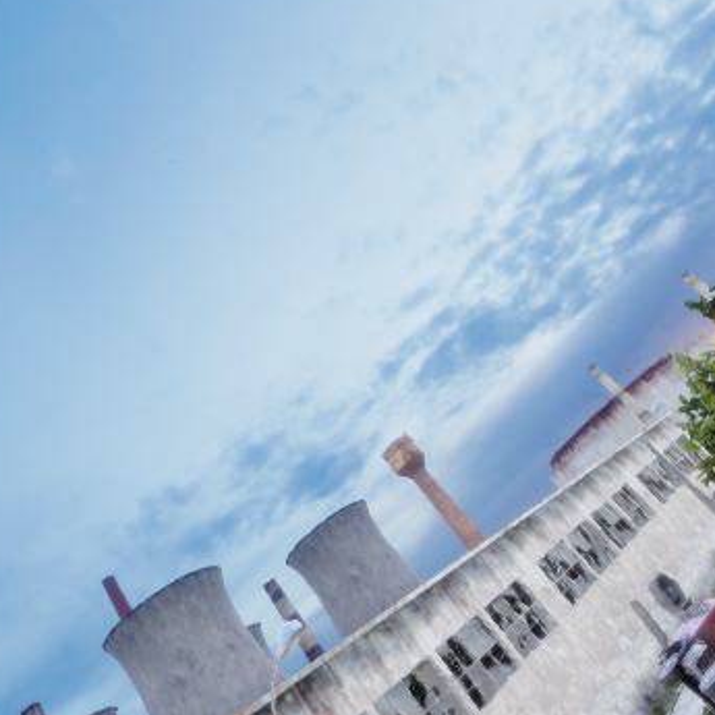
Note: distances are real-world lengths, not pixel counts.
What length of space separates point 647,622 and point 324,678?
13.0 meters

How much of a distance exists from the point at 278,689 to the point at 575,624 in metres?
16.9

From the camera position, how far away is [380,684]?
913 inches

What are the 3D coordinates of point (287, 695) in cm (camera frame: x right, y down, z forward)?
(-226, 1055, 2098)

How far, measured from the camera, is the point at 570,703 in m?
27.7

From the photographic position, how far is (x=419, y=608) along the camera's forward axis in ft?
88.2

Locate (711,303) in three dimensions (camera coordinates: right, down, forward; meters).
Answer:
(5.11, -0.78, 9.81)

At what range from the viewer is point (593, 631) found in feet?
105

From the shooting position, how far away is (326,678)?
22.2 m

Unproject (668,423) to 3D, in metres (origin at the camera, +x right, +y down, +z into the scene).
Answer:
(27.54, 5.91, 60.45)

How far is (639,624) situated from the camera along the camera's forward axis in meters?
34.6

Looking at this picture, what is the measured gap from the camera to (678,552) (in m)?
42.9

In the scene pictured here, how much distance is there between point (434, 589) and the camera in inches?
1108

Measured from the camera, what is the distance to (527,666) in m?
27.9
